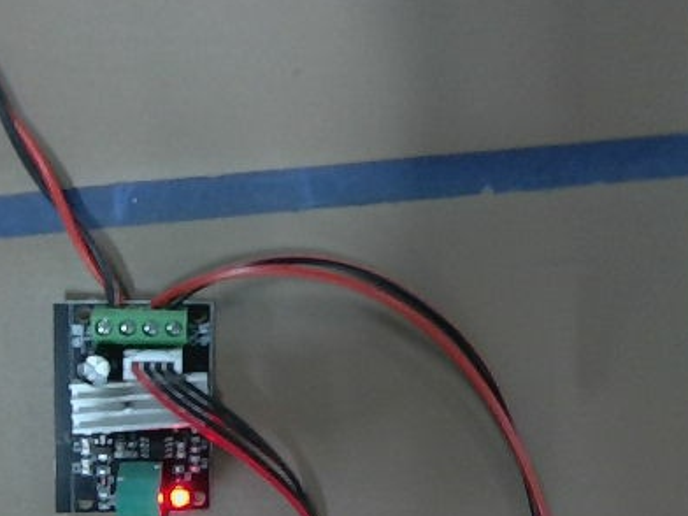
Looking through the camera, the spot at column 62, row 269 is about 0.19 m away.
The depth of the spot at column 100, row 125 is 0.19 m.
Seen from the camera, the spot at column 404, row 60 lies at a depth of 0.19 m.
The camera depth at the spot at column 207, row 81 is 0.19 m.
